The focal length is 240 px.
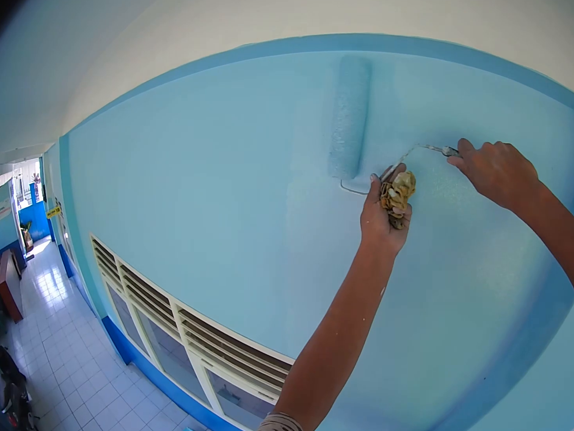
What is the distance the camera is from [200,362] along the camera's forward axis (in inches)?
42.66

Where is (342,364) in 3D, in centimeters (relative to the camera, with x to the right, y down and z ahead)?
(7.1, 20.1, 27.5)

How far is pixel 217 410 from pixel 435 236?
1872 mm

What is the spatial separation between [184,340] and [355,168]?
1216mm

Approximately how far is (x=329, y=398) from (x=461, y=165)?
38.1 cm

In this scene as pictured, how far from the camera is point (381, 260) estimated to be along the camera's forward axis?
31.7 cm

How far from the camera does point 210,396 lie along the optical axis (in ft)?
4.096

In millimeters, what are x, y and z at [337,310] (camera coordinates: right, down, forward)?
(66, 128, 304)

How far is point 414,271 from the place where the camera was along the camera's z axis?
0.467 m

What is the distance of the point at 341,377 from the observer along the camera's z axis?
274 millimetres

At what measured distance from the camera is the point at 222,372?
100.1 centimetres

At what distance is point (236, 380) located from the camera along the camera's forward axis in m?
0.968

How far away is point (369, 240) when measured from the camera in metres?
0.330

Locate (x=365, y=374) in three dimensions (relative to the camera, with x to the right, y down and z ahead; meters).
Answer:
(0.219, 0.466, 0.568)

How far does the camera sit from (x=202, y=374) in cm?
113.4
